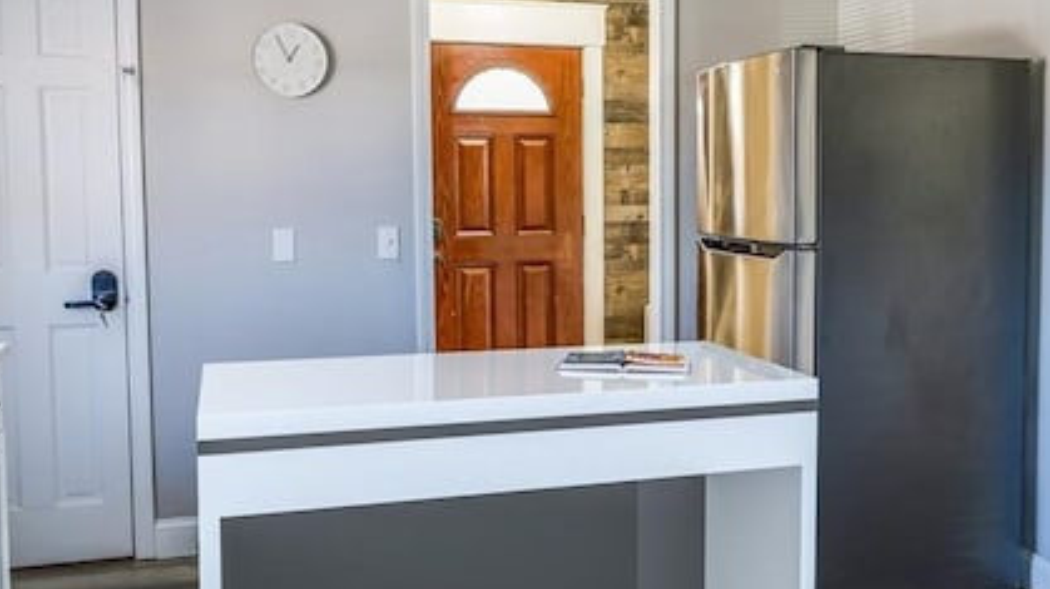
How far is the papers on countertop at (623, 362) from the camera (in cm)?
223.7
